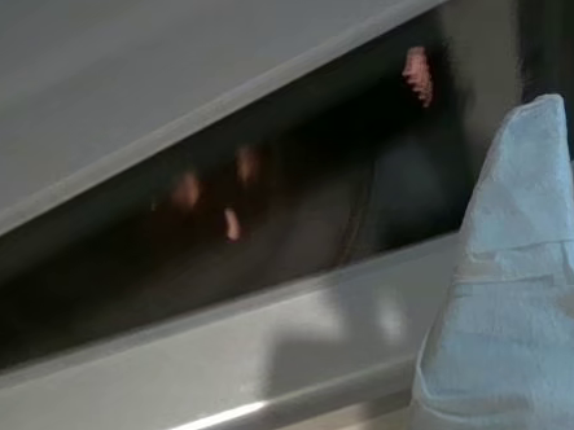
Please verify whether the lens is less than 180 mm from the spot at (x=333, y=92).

No

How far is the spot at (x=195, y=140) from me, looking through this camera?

243 mm

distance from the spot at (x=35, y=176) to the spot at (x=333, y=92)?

83 mm

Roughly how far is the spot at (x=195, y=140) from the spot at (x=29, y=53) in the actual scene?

59 mm

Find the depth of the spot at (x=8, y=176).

250 mm

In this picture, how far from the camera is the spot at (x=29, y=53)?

265 mm

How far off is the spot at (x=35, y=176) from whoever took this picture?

247 mm

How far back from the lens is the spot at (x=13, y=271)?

262 mm

